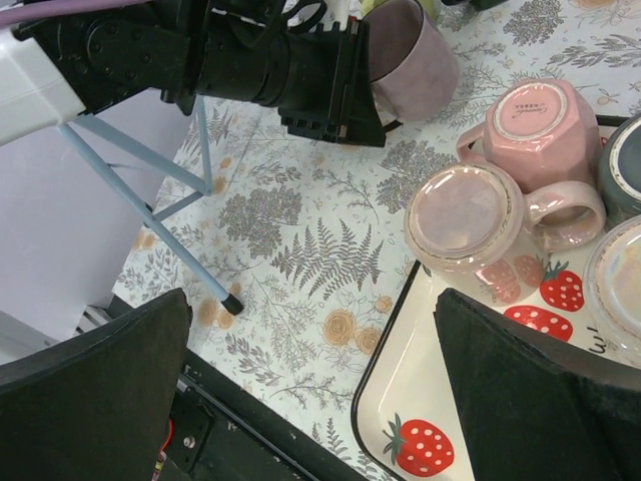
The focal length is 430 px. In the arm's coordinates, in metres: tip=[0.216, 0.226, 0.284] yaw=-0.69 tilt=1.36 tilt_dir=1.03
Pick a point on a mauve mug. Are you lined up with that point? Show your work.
Mauve mug: pixel (411, 60)
Going straight down, the gripper lands at: (508, 383)
Error right in the picture ≈ -0.005 m
Error up in the picture ≈ 0.259 m
Picture right, in the arm's axes = (cos(yaw), sin(yaw)) = (cos(-0.69), sin(-0.69)) = (0.771, -0.637)
Picture up, in the arm's axes = (-sin(yaw), cos(yaw)) = (0.637, 0.771)
Move = error right × picture right + error up × picture up = -0.005 × (0.771, -0.637) + 0.259 × (0.637, 0.771) = (0.161, 0.203) m
New position = tip + move = (0.216, 0.226) + (0.161, 0.203) = (0.377, 0.429) m
Distance to move = √(0.161² + 0.203²) = 0.259 m
Lined up (within 0.02 m)? 0.259 ≥ 0.02, so no
